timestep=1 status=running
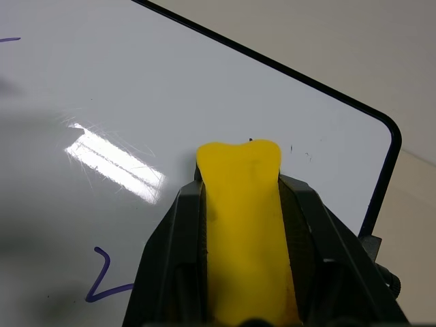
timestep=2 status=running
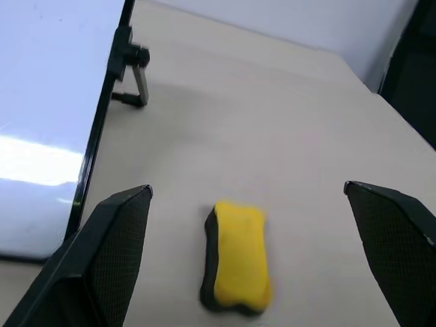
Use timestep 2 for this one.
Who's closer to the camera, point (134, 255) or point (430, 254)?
point (430, 254)
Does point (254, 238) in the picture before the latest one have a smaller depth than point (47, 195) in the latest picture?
yes
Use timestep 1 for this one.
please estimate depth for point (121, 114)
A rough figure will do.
5 inches
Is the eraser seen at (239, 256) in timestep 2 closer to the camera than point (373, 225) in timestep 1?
no
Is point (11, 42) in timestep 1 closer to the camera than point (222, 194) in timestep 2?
yes
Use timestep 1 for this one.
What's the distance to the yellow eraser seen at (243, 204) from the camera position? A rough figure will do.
4 inches
